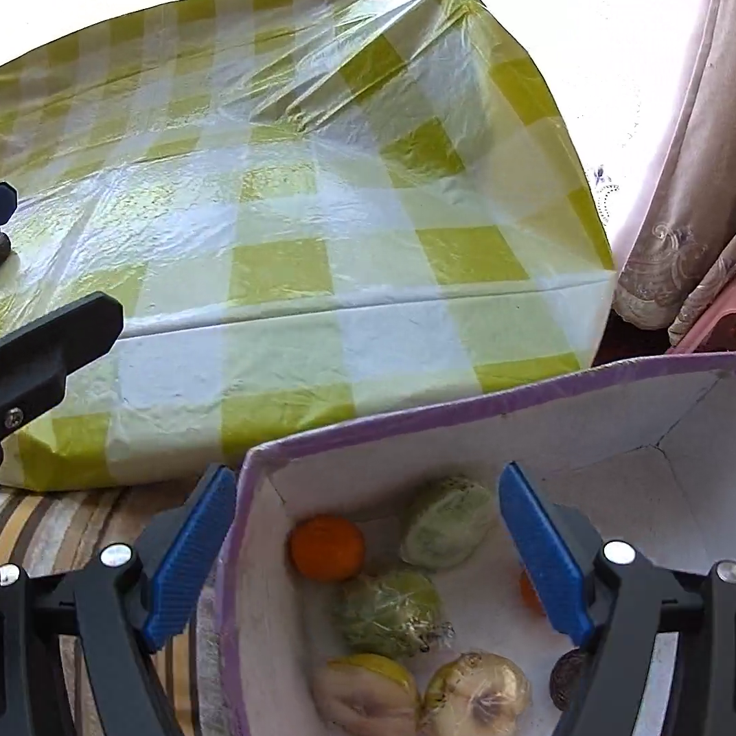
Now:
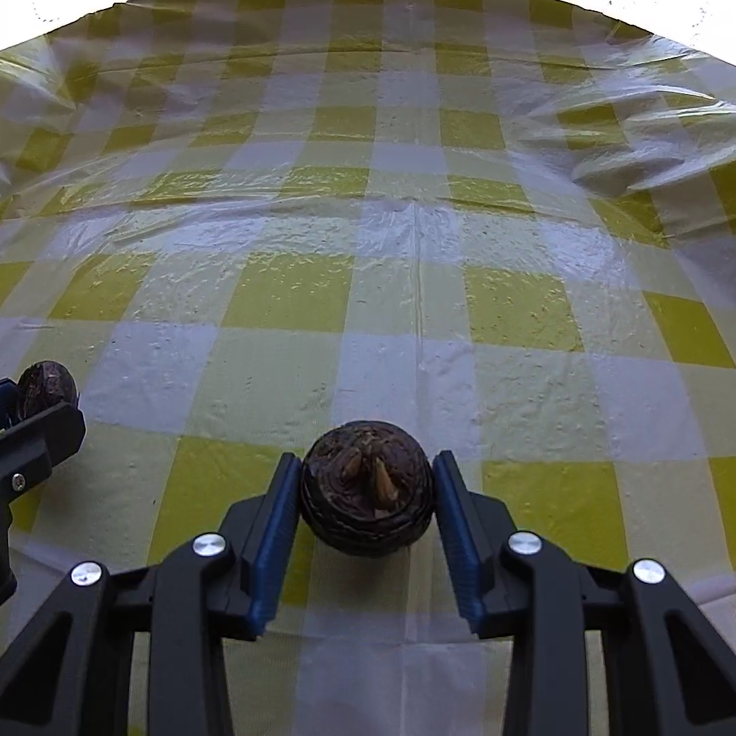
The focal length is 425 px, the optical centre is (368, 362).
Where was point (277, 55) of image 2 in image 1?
[74, 96]
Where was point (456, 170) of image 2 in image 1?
[158, 142]
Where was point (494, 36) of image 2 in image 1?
[223, 32]
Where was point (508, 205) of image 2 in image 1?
[176, 152]
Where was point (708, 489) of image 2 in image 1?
[225, 263]
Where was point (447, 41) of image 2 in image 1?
[187, 49]
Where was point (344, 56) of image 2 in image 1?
[115, 84]
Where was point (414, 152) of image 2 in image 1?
[139, 139]
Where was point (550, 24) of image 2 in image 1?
[271, 7]
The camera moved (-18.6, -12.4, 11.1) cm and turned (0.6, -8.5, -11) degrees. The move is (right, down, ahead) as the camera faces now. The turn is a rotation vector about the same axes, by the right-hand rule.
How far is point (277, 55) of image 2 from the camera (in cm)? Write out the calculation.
Same point in image 1: (74, 96)
Lens distortion: too large to triangulate
Depth by eye ≈ 36.5 cm
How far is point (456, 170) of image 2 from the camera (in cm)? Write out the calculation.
Same point in image 1: (158, 142)
Lens distortion: too large to triangulate
Depth by eye ≈ 29.1 cm
